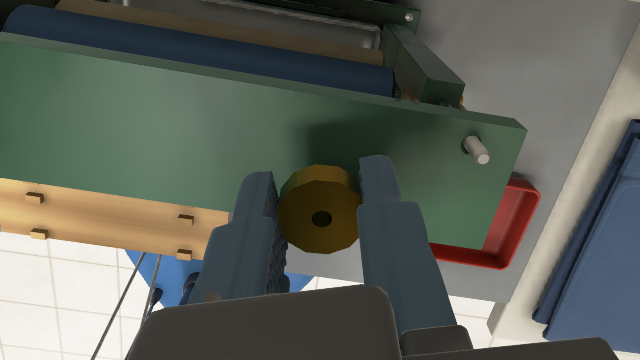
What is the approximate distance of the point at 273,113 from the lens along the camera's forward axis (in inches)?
6.97

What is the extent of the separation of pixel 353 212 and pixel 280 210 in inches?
0.93

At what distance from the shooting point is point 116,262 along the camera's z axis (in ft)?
5.087

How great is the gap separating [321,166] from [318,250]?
0.096 ft

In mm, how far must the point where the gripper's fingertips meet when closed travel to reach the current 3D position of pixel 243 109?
49

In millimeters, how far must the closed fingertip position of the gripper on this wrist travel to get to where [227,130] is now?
51

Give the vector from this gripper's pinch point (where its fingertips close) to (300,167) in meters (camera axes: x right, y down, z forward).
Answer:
(-0.009, -0.011, 0.029)

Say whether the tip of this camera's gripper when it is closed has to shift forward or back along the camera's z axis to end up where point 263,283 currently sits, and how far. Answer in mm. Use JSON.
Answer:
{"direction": "back", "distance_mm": 50}

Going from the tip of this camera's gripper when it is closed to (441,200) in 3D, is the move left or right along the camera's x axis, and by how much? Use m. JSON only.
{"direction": "right", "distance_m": 0.051}

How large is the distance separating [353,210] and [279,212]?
2.4 cm

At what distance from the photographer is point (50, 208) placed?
492 mm

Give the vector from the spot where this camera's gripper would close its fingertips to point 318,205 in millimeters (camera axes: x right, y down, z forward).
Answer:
(-1, 2, -13)

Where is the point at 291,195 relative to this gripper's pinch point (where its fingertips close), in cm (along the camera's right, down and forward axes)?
(-1.0, -0.1, -1.5)

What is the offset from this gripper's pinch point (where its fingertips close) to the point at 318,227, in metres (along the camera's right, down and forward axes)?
(-0.001, 0.010, -0.008)

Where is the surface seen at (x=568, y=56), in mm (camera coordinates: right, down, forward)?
(227, -113, 415)

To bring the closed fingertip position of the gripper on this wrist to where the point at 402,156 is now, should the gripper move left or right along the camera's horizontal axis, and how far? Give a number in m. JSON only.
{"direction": "right", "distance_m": 0.033}

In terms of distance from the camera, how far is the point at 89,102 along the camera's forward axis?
0.176 meters

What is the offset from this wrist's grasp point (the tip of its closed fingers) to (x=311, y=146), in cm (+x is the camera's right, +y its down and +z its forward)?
(-0.4, -2.0, 2.5)

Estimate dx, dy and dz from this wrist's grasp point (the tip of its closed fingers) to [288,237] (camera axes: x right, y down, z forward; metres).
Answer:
(-0.011, 0.013, -0.006)

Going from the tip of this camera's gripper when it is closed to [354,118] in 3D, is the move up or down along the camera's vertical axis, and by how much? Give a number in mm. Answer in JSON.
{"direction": "up", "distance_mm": 30}
